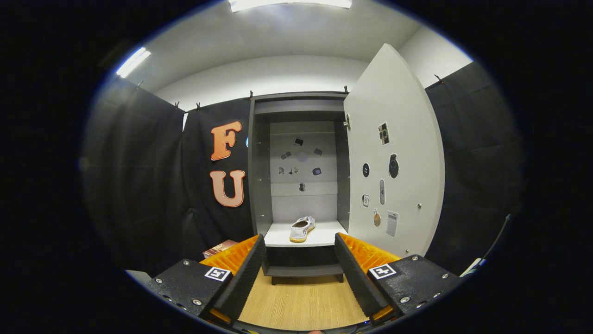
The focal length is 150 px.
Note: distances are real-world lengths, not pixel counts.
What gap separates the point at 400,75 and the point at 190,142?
4.540 feet

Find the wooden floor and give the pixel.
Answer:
(301, 301)

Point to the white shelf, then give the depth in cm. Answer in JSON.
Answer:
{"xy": [282, 236], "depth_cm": 58.3}

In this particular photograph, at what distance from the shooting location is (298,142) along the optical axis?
80.3 cm

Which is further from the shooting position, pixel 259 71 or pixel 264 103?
pixel 259 71

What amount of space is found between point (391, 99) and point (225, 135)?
110.8cm

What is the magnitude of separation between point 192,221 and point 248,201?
55.2 centimetres

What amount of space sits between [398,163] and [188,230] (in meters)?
1.343

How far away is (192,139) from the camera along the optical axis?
3.322 ft

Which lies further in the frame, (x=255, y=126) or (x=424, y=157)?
(x=255, y=126)

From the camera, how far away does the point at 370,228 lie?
33.9cm

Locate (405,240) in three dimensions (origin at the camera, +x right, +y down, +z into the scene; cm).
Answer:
(18.3, 13.5, 19.3)

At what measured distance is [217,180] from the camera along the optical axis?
1.007 meters

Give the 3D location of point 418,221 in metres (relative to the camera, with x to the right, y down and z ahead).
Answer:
(0.181, 0.085, 0.170)

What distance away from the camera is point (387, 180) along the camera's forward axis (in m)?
0.274

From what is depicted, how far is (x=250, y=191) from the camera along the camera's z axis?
1.641 ft

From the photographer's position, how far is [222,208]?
1009mm

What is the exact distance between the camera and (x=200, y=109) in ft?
3.439

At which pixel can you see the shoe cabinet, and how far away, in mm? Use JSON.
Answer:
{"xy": [259, 162], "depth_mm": 598}
